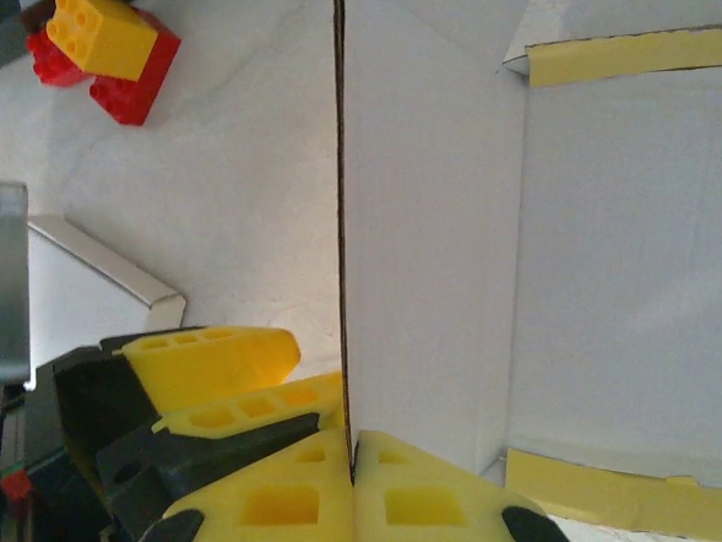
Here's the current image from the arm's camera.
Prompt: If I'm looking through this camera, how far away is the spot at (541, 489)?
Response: 25.5 cm

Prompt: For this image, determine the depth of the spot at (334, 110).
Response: 26.7 cm

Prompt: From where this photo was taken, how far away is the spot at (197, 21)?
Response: 28.7 cm

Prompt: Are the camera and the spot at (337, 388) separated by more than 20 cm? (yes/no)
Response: no

